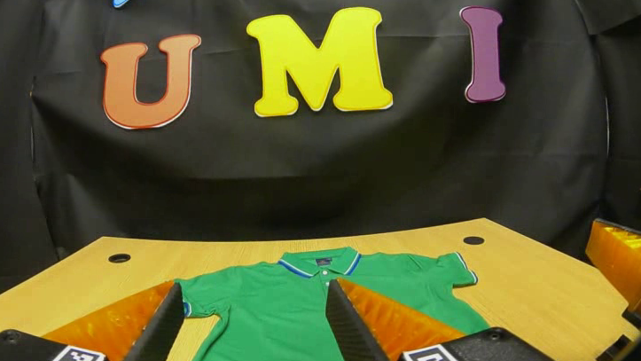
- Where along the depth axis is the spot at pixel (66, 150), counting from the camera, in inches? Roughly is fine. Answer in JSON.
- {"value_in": 22}
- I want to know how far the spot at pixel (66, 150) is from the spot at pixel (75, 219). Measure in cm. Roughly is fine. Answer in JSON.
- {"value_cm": 24}
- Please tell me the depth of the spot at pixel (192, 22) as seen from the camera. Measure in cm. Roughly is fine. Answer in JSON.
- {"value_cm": 57}
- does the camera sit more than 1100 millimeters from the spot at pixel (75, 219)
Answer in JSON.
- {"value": false}
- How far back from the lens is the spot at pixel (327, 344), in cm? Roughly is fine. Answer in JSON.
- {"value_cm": 29}
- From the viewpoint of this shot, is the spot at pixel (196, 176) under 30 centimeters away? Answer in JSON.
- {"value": false}
